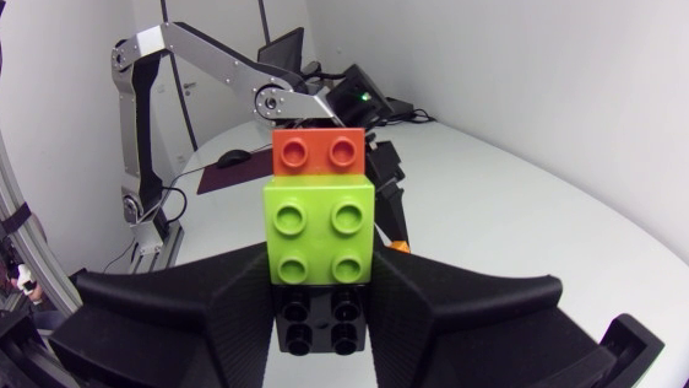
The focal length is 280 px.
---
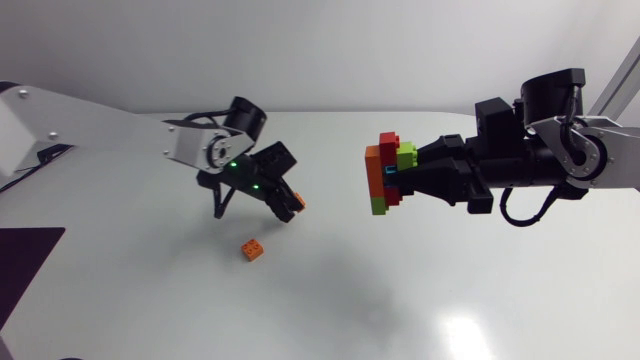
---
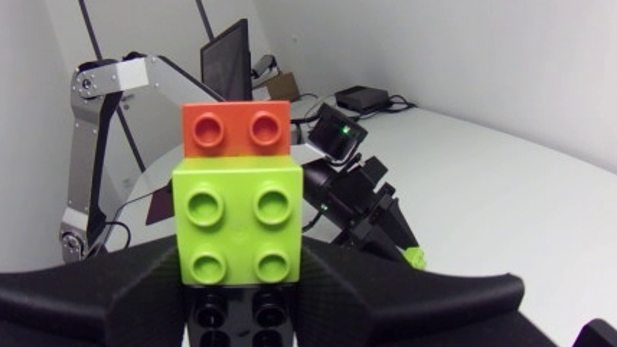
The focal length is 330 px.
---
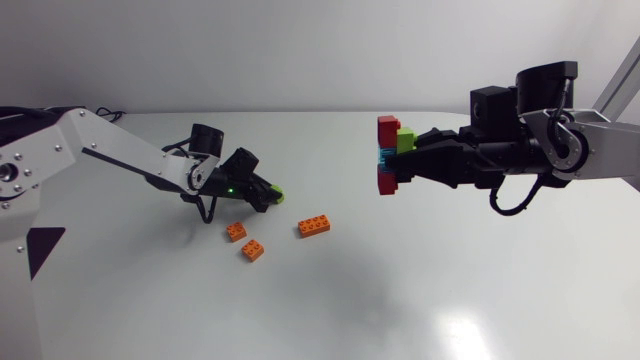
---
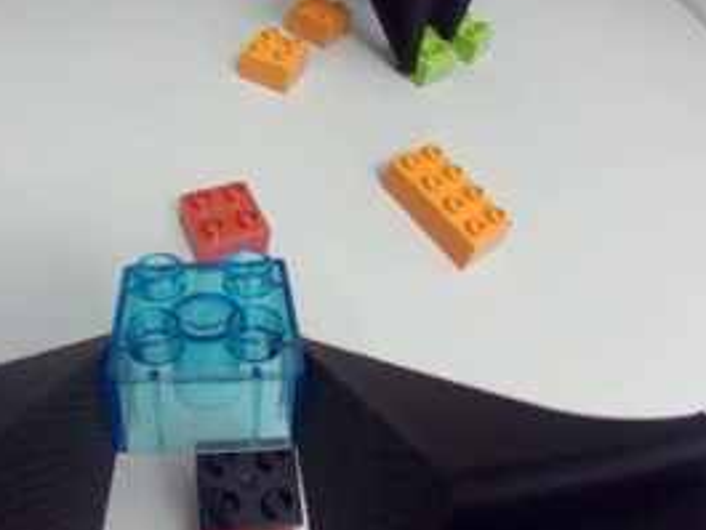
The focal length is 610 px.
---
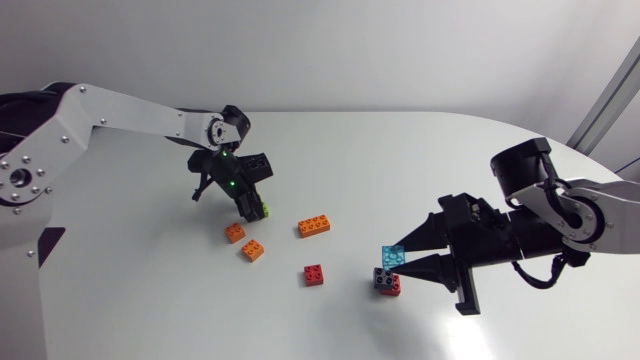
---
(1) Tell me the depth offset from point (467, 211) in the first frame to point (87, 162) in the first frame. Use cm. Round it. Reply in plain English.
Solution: Estimated 63 cm.
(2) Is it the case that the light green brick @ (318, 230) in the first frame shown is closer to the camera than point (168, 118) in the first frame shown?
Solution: yes
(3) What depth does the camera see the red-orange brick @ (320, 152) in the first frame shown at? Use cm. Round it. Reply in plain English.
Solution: The camera is 10 cm from the red-orange brick @ (320, 152) in the first frame shown.
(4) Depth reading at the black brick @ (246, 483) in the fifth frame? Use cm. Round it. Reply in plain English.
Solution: 18 cm.
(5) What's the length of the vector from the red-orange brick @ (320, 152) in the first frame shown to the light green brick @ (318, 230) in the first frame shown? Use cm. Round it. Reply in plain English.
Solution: My estimate is 3 cm.
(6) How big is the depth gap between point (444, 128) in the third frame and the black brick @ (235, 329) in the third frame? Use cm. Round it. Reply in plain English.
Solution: 73 cm.
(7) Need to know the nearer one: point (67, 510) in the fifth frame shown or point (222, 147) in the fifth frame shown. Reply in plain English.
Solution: I'd say point (67, 510) in the fifth frame shown.
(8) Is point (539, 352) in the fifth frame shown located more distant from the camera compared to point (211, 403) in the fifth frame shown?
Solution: yes
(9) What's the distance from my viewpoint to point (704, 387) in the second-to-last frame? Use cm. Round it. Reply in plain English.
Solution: Its depth is about 30 cm.
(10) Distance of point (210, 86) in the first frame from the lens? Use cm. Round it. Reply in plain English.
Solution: The camera is 250 cm from point (210, 86) in the first frame.
